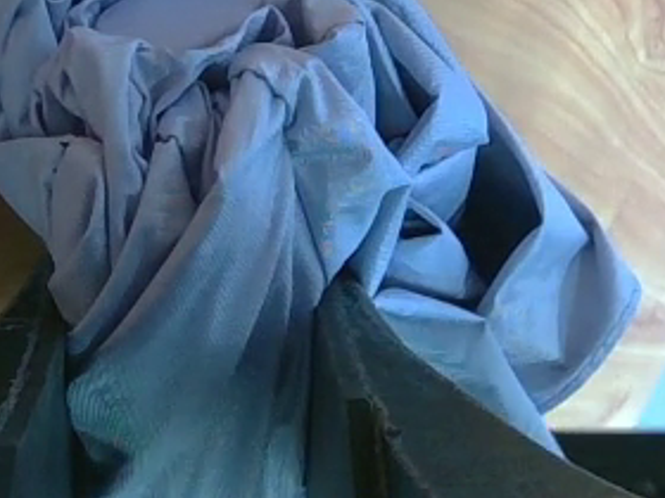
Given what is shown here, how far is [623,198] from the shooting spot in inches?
16.72

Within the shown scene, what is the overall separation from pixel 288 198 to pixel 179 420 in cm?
2.9

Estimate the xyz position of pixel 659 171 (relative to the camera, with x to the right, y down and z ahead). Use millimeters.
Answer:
(138, -34, 458)

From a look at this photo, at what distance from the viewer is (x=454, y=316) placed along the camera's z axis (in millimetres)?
150

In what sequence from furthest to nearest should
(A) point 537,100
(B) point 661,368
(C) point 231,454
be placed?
(B) point 661,368 → (A) point 537,100 → (C) point 231,454

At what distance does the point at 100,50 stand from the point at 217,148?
17 mm

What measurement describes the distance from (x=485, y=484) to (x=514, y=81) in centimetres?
20.3

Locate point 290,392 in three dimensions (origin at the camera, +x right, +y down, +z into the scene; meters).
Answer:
(-0.006, 0.018, 0.131)

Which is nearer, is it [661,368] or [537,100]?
[537,100]

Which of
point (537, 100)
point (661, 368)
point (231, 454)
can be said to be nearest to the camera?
point (231, 454)

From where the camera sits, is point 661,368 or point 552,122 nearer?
point 552,122

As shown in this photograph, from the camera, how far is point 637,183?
17.09 inches

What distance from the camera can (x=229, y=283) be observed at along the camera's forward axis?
0.118 meters

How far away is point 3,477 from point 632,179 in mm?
376

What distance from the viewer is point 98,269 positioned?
117 mm

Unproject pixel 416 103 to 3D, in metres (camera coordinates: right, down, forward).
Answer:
(0.012, -0.021, 0.151)

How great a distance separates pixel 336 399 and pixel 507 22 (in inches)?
6.36

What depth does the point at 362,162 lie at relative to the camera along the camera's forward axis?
127 millimetres

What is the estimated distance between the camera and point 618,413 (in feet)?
2.169

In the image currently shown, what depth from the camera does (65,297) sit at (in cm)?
11.8

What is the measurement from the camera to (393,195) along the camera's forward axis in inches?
5.39

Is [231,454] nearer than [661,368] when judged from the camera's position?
Yes

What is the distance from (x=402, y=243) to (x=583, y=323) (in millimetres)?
39
